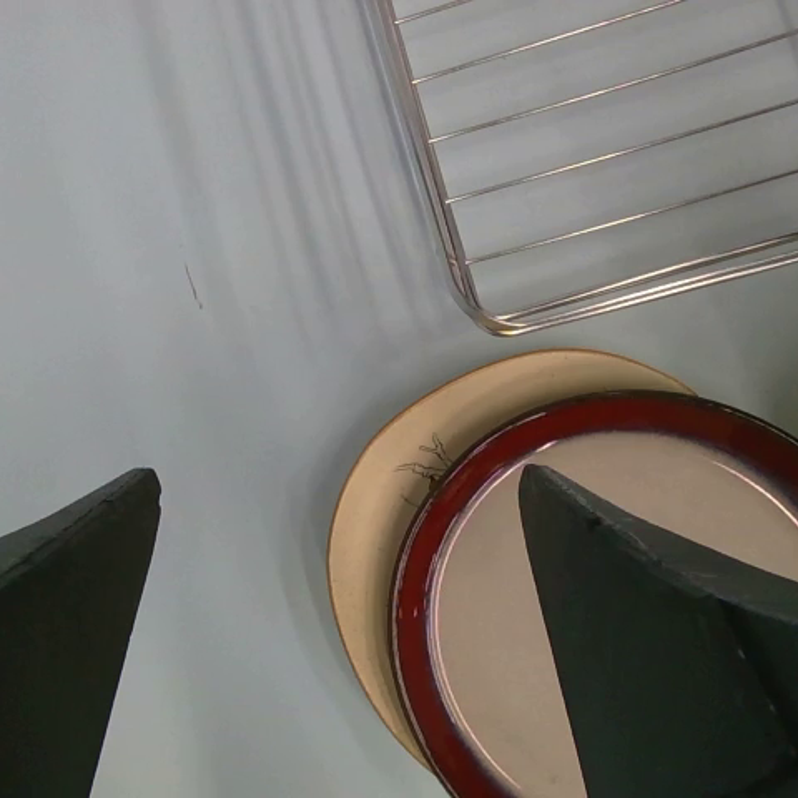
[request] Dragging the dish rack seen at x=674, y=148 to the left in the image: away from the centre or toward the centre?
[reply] toward the centre
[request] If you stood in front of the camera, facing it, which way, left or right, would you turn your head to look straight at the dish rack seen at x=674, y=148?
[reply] left
